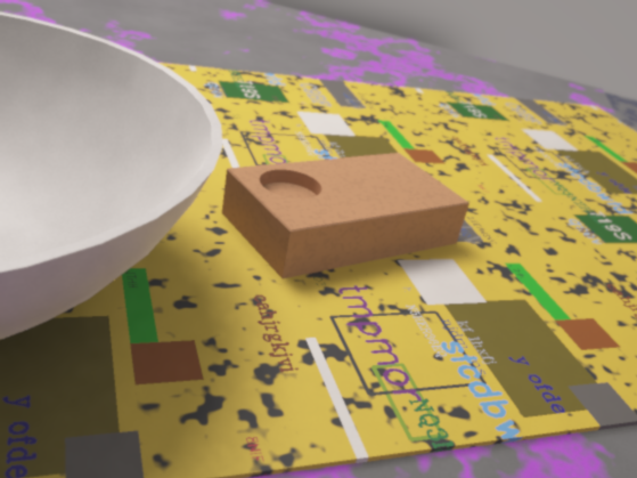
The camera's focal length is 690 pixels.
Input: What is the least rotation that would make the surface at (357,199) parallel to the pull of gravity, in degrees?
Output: Roughly 90°
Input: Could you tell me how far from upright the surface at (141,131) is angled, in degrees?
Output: Roughly 31°
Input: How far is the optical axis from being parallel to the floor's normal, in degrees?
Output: Roughly 60°
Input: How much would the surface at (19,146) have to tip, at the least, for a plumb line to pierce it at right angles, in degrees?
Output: Roughly 43°
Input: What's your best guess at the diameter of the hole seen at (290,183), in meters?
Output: Roughly 0.024 m
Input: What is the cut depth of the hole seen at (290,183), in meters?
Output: Roughly 0.006 m
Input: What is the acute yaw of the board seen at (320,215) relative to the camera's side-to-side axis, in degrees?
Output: Roughly 33°
